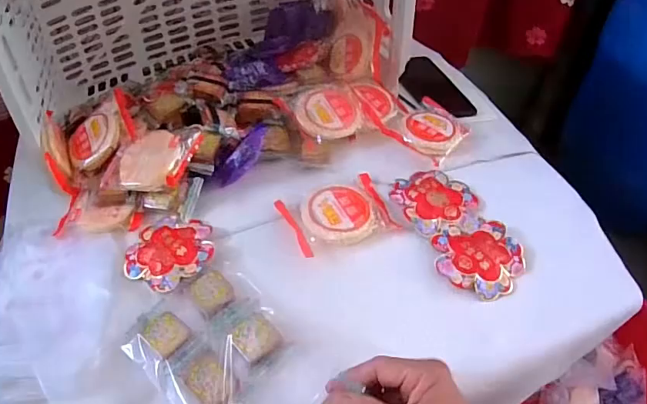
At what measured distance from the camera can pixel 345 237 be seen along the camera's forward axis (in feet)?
1.55

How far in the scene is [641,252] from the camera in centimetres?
116.7

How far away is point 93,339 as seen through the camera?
1.262ft

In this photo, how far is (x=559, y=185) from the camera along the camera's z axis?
56.3 cm

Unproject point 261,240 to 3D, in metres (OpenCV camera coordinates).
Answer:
(-0.062, 0.038, 0.477)

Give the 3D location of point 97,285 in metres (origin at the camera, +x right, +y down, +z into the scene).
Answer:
(-0.229, 0.074, 0.439)

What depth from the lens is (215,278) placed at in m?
0.44

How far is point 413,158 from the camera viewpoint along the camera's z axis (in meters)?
0.60

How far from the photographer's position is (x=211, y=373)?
1.211 feet

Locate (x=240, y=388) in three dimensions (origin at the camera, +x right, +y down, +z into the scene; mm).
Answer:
(-70, 153, 369)

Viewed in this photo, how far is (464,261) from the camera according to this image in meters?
0.46

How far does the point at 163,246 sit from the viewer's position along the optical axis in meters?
0.47
